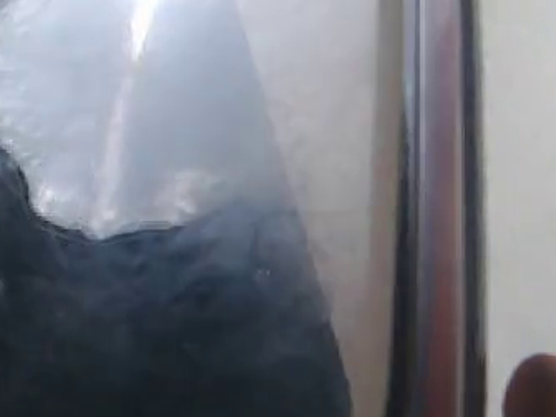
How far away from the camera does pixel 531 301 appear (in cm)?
34.5

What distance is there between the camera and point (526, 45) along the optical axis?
0.39 meters

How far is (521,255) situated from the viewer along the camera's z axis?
0.36 metres

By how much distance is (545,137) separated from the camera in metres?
0.37

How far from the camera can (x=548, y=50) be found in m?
0.38

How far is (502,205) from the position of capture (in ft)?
1.23
